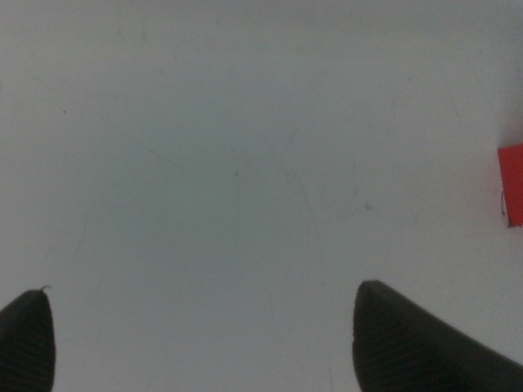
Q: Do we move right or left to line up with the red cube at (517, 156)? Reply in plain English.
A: From the hand's current position, the red cube at (517, 156) is to the right.
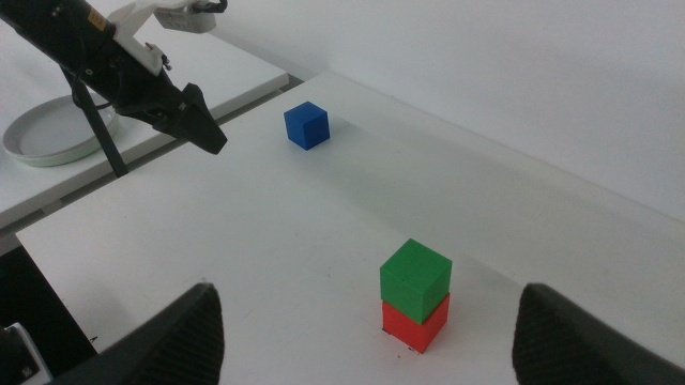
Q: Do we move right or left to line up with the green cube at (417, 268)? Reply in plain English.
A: From the hand's current position, the green cube at (417, 268) is to the right.
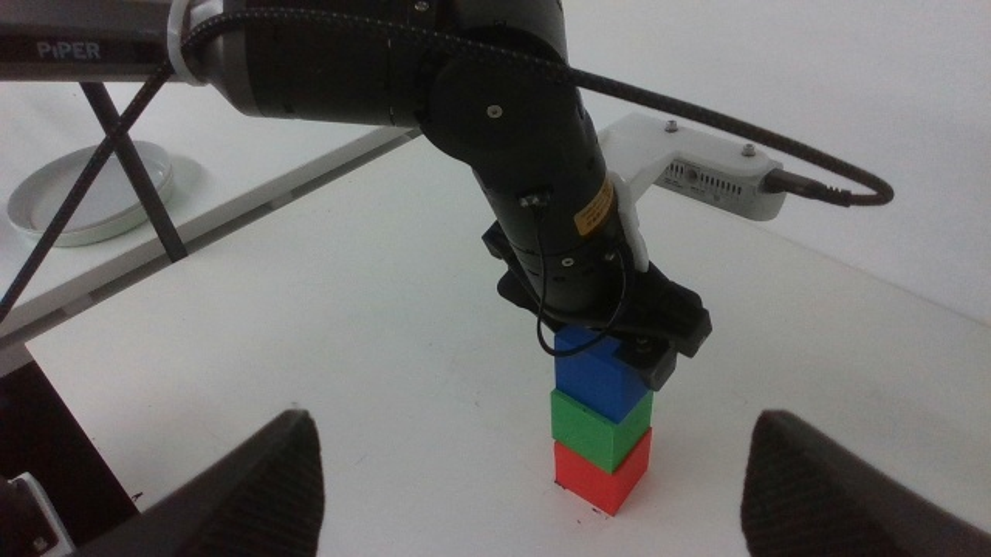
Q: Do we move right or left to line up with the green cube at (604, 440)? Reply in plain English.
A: From the hand's current position, the green cube at (604, 440) is to the right.
